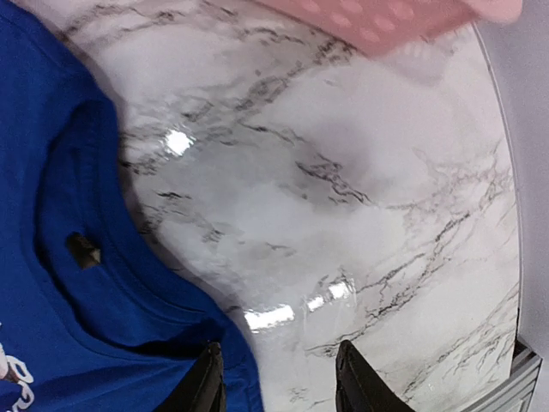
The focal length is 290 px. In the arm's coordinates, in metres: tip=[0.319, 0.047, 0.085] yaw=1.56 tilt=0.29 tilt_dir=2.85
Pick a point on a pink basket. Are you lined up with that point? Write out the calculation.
Pink basket: at (376, 26)
Spot straight below the gripper: (268, 287)
Offset right in the picture ≈ 0.046 m
Offset up in the picture ≈ 0.125 m
Picture right, in the arm's axes = (cos(yaw), sin(yaw)) = (cos(1.56), sin(1.56)) = (0.011, 1.000)
Picture up, in the arm's axes = (-sin(yaw), cos(yaw)) = (-1.000, 0.011)
Move = offset right × picture right + offset up × picture up = 0.046 × (0.011, 1.000) + 0.125 × (-1.000, 0.011) = (-0.124, 0.047) m
Target = tip + move = (0.319, 0.047) + (-0.124, 0.047) = (0.195, 0.094) m
Length of the move = √((-0.124)² + 0.047²) = 0.133 m
Lined up (within 0.02 m)? 0.133 ≥ 0.02, so no
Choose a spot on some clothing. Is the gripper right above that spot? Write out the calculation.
Clothing: at (104, 336)
Spot straight below the gripper: (268, 287)
Offset right in the picture ≈ -0.098 m
Offset up in the picture ≈ -0.028 m
Picture right, in the arm's axes = (cos(yaw), sin(yaw)) = (cos(1.56), sin(1.56)) = (0.011, 1.000)
Picture up, in the arm's axes = (-sin(yaw), cos(yaw)) = (-1.000, 0.011)
Move = offset right × picture right + offset up × picture up = -0.098 × (0.011, 1.000) + (-0.028) × (-1.000, 0.011) = (0.027, -0.098) m
Target = tip + move = (0.319, 0.047) + (0.027, -0.098) = (0.346, -0.051) m
Length of the move = √(0.027² + (-0.098)²) = 0.102 m
Lined up (within 0.02 m)? 0.102 ≥ 0.02, so no
